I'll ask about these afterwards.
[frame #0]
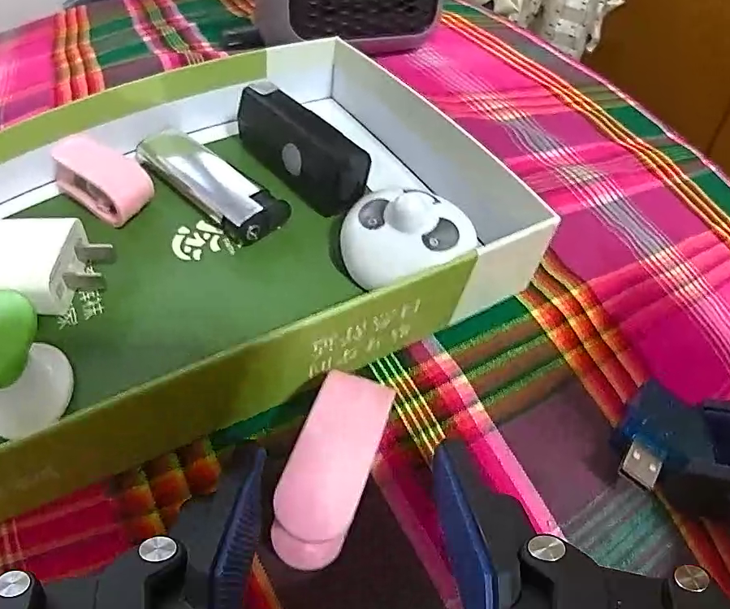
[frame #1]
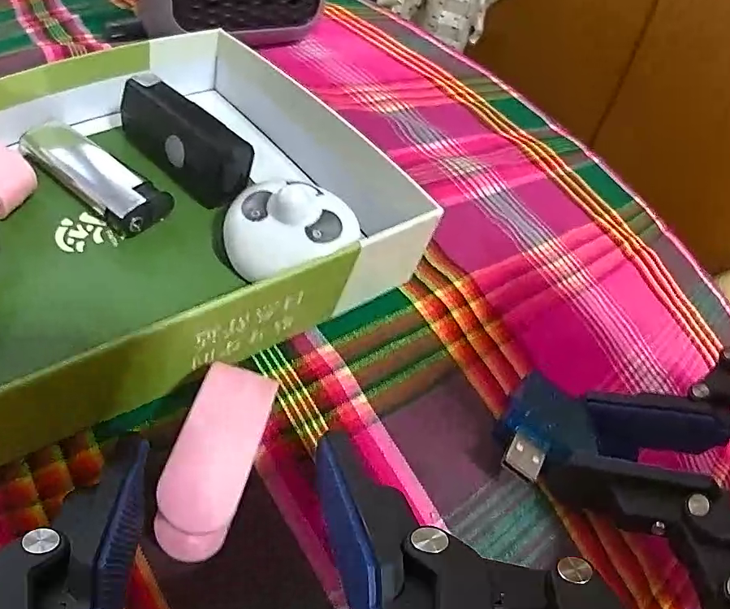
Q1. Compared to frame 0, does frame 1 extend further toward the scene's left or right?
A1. right

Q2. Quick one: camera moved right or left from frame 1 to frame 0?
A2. left

